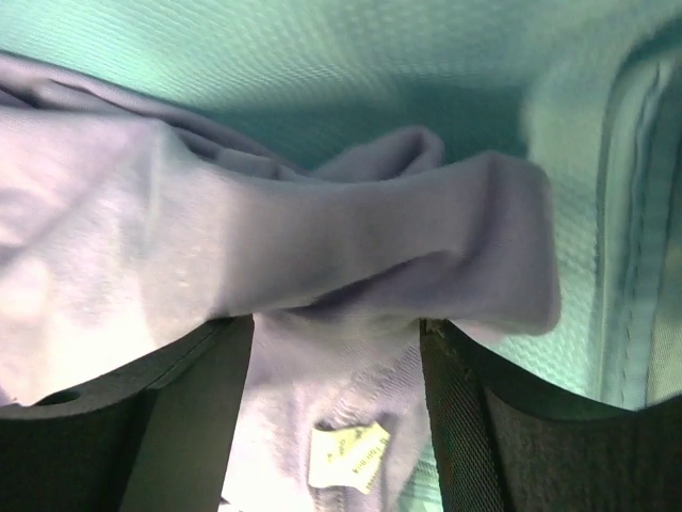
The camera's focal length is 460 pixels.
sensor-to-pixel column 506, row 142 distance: 135 millimeters
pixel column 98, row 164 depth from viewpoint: 162 millimeters
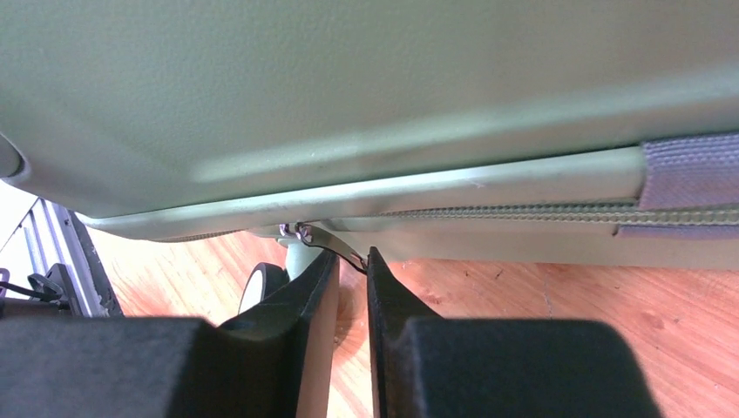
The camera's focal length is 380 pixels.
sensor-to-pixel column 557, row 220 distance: 89 millimeters
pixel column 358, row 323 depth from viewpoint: 246 millimeters
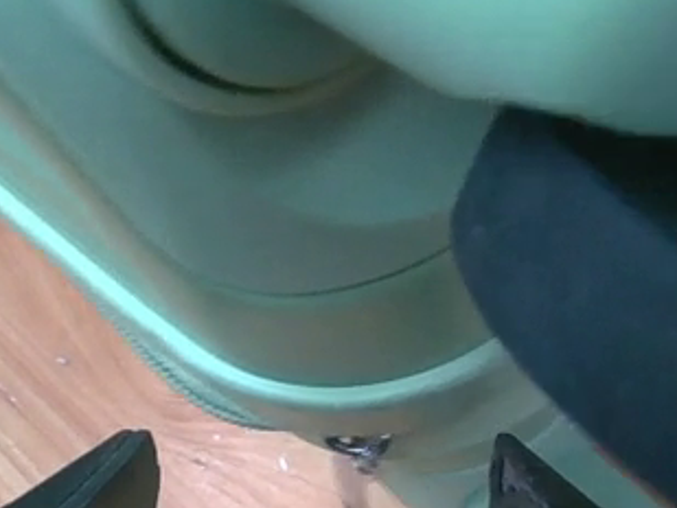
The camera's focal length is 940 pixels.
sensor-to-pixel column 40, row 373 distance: 328 millimeters
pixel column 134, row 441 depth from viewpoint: 138 millimeters
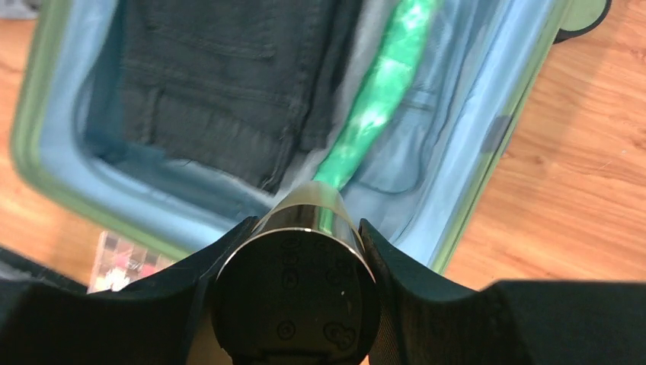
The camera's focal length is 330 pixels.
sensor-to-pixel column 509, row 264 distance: 370 millimeters
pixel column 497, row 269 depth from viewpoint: 372 millimeters
